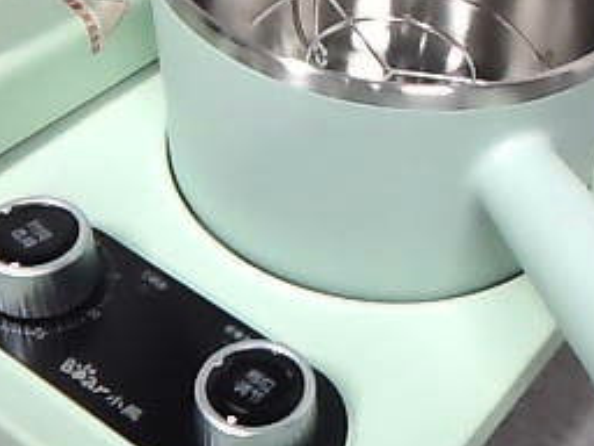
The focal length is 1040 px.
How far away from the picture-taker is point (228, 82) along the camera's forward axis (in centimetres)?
29.6

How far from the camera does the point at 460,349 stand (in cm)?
32.0

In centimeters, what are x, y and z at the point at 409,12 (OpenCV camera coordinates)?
(4.2, -7.8, 38.6)

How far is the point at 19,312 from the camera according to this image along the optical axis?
1.046 feet

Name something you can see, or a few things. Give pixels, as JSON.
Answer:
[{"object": "wire rack", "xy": [386, 42]}]

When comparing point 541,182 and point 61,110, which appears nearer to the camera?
point 541,182

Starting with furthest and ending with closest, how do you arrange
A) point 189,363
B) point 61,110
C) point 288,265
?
point 61,110, point 288,265, point 189,363

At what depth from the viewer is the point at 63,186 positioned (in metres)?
0.364

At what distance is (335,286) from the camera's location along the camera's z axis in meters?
0.332

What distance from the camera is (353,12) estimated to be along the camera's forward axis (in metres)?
0.385

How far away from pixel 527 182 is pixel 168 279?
0.119m

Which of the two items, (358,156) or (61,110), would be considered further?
(61,110)

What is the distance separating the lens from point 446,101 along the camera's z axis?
27.5cm

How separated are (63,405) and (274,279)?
0.076 metres

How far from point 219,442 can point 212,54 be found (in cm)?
10.6

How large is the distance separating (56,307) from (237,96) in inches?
3.32

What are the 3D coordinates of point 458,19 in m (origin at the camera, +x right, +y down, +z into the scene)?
(0.059, -0.075, 0.382)

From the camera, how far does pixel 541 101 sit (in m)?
0.283
